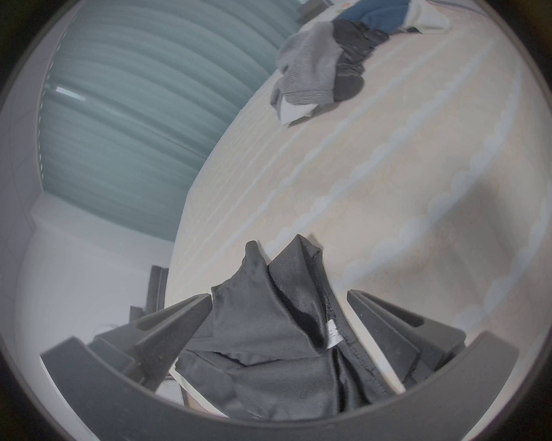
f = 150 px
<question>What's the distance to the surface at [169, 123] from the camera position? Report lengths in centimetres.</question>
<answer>100 cm</answer>
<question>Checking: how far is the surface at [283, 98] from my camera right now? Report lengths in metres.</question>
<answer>0.24 m</answer>
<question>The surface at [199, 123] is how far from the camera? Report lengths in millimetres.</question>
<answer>1096 mm</answer>
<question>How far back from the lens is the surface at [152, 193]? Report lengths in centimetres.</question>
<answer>145 cm</answer>
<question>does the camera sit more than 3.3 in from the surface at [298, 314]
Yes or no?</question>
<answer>Yes</answer>
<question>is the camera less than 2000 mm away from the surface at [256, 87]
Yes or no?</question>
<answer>Yes</answer>
